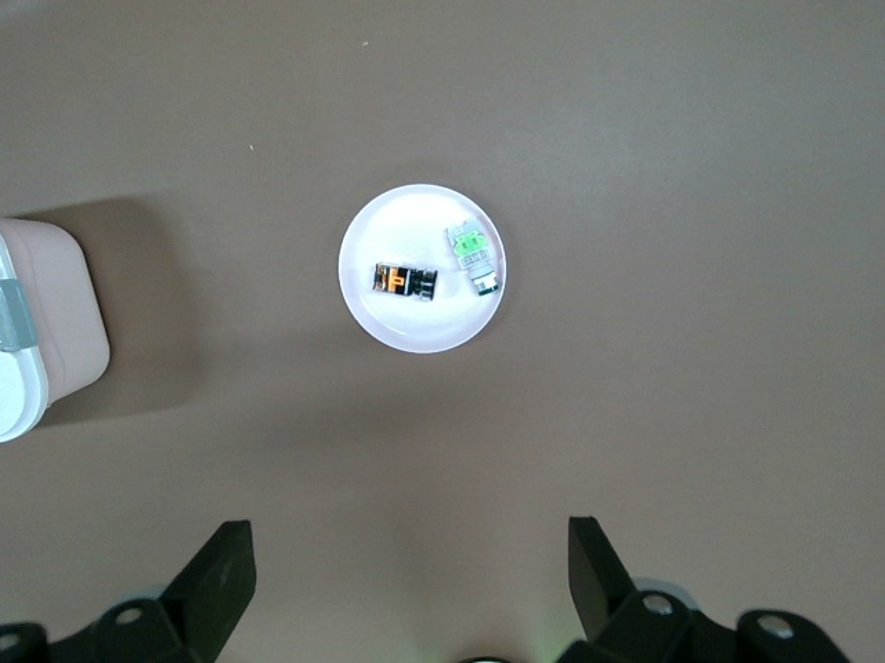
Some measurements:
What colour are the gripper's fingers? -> The gripper's fingers are black.
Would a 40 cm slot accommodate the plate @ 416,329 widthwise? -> yes
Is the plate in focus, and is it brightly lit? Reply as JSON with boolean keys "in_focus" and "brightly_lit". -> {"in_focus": true, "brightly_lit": true}
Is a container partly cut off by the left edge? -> Yes, a pale container is partly cut off by the left edge.
